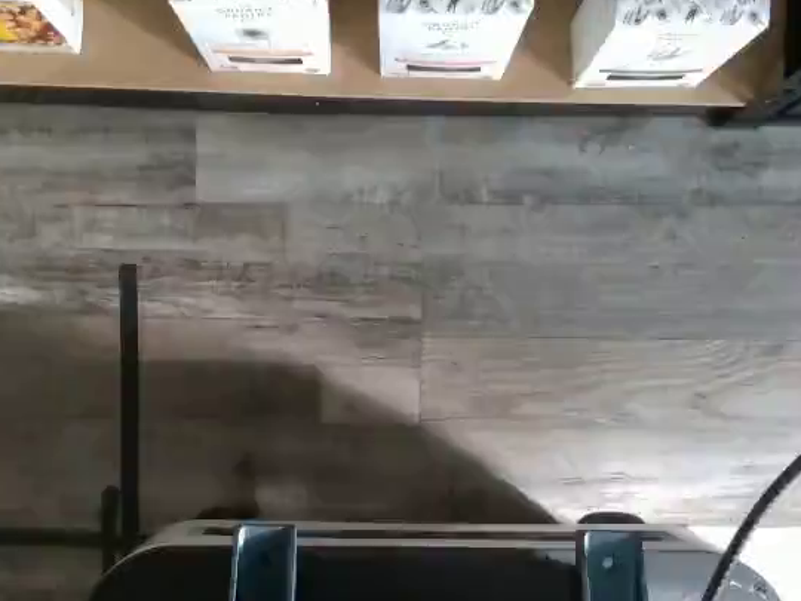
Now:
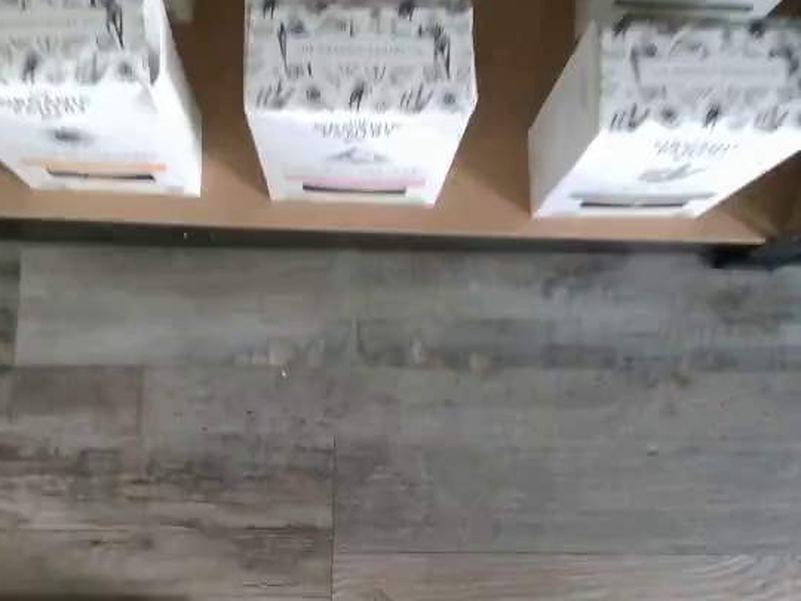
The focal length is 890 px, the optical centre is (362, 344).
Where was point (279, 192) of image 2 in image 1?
[389, 71]
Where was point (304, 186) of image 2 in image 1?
[408, 66]
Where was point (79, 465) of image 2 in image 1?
[243, 274]
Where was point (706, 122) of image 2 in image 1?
[687, 19]
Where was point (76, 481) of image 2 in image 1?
[242, 285]
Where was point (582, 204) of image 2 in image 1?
[608, 77]
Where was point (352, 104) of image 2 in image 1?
[450, 9]
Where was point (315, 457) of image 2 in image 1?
[409, 269]
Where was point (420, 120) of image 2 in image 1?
[494, 19]
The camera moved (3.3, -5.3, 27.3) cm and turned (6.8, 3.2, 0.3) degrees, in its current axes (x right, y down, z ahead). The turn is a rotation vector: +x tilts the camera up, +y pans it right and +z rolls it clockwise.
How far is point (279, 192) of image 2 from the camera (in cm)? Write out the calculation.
Same point in image 1: (389, 71)
Lens distortion: small
Without the rotation = (389, 71) rotated by (-6.8, -3.2, -0.3) degrees = (338, 183)
Shift in x = 338 - 279 = 59 px
Pixels from centre = 338 - 362 = -24 px
Depth = (focal length · move right - pixels from centre · move ahead) / shift = (890 · 3.3 - (-24) · 27.3) / 59 = (2937 - (-655.2)) / 59 = 3592.2 / 59 = 60.9 cm
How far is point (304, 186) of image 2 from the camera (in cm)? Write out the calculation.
Same point in image 1: (408, 66)
Lens distortion: small
Without the rotation = (408, 66) rotated by (-6.8, -3.2, -0.3) degrees = (356, 178)
Shift in x = 356 - 304 = 52 px
Pixels from centre = 356 - 362 = -6 px
Depth = (focal length · move right - pixels from centre · move ahead) / shift = (890 · 3.3 - (-6) · 27.3) / 52 = (2937 - (-163.8)) / 52 = 3100.8 / 52 = 59.6 cm
